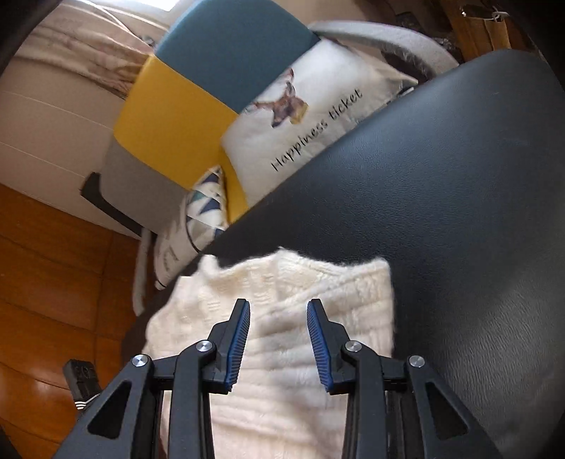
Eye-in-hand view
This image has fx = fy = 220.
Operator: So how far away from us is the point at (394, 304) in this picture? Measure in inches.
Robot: 5.6 inches
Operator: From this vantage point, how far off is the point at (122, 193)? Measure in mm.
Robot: 830 millimeters
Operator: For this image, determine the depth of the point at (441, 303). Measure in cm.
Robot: 11.8 centimeters
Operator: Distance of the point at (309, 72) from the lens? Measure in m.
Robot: 0.421 meters
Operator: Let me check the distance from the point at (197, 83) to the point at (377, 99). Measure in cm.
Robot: 55.3 centimeters
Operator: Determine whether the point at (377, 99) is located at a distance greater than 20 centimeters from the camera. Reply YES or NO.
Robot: YES
